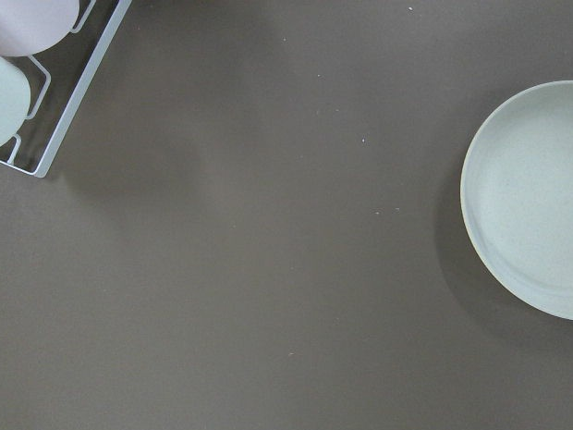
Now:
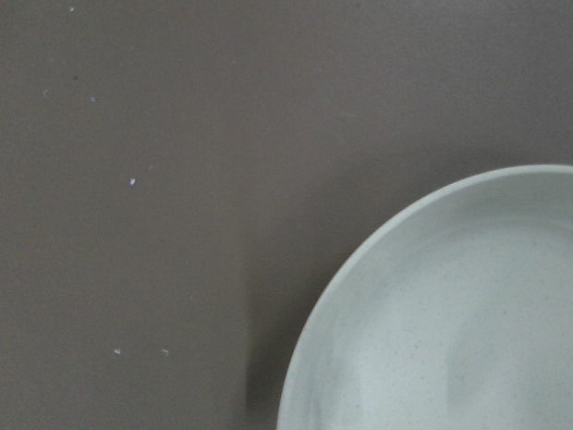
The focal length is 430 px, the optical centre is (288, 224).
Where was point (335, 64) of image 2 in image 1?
[435, 67]
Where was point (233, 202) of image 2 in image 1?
[407, 138]
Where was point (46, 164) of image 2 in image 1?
[325, 141]
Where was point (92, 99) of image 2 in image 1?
[336, 109]
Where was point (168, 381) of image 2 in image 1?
[401, 221]
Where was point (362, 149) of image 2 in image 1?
[458, 100]
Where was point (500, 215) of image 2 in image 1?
[530, 112]
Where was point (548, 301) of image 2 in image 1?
[564, 146]
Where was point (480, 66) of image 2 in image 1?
[500, 50]
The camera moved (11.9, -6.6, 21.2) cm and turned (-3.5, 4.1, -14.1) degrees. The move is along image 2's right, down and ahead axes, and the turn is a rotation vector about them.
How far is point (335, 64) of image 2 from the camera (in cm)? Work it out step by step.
In image 1: (435, 67)
Lens distortion: small
Without the rotation = (435, 67) rotated by (3.5, -4.1, 14.1) degrees = (441, 78)
Shift in x = 441 − 335 = 106 px
Pixels from centre = 441 − 288 = 153 px
Depth = (focal length × move right − pixels from centre × move ahead) / shift = (430 × 11.9 − 153 × 21.2) / 106 = (5117 − 3243.6) / 106 = 1873.4 / 106 = 17.7 cm
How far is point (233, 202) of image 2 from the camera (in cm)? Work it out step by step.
In image 1: (407, 138)
Lens distortion: small
Without the rotation = (407, 138) rotated by (3.5, -4.1, 14.1) degrees = (396, 140)
Shift in x = 396 − 233 = 163 px
Pixels from centre = 396 − 288 = 108 px
Depth = (focal length × move right − pixels from centre × move ahead) / shift = (430 × 11.9 − 108 × 21.2) / 163 = (5117 − 2289.6) / 163 = 2827.4 / 163 = 17.3 cm
